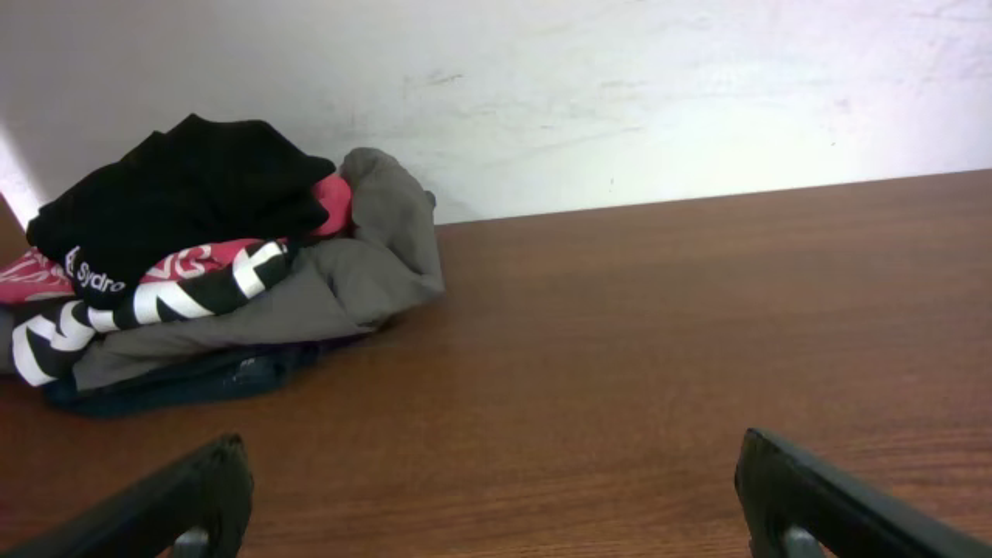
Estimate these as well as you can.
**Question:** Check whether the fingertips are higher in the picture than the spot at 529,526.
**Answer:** yes

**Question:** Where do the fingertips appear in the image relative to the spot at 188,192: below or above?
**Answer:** below

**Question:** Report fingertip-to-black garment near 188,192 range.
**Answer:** approximately 39.5 cm

